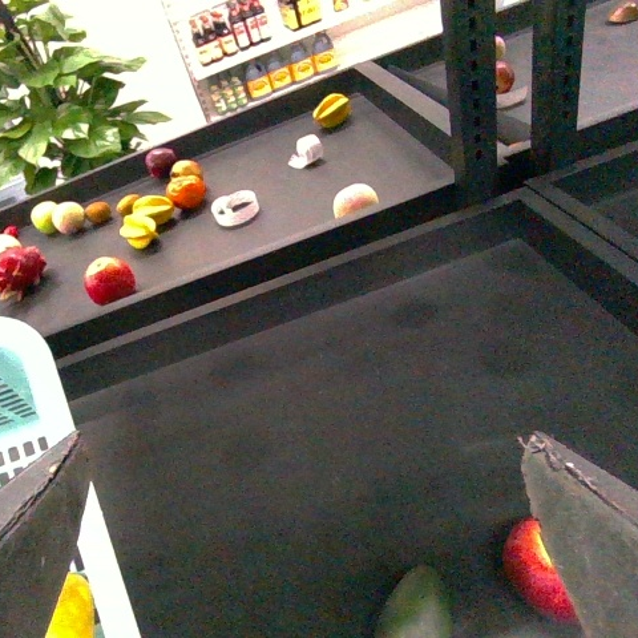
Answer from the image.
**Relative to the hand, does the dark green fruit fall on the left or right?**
Right.

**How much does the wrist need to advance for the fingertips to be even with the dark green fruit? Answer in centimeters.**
17.6 cm.

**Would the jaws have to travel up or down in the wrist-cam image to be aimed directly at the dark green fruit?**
Down.

